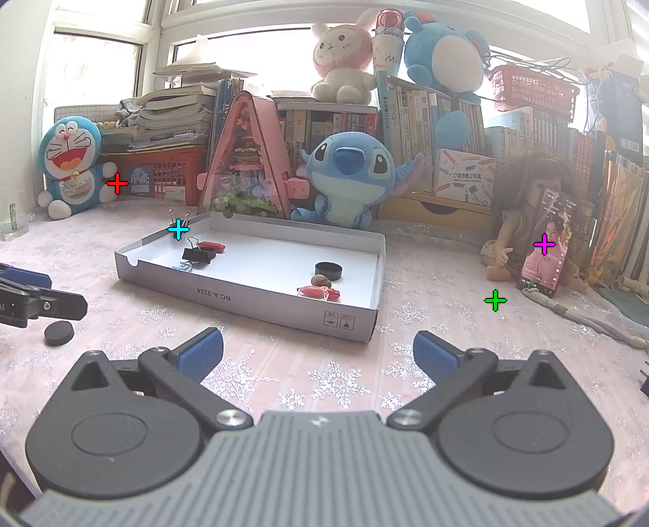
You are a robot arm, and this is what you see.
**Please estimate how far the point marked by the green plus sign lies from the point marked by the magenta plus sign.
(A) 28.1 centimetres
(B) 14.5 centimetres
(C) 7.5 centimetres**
B

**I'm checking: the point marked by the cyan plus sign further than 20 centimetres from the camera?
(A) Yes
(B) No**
A

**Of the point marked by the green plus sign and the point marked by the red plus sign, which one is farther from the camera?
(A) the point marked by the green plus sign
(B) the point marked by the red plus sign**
B

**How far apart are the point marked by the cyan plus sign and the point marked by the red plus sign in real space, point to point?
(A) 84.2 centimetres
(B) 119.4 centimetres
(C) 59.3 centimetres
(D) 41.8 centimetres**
D

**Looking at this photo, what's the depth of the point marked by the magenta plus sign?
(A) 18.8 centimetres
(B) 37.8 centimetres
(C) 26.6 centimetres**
B

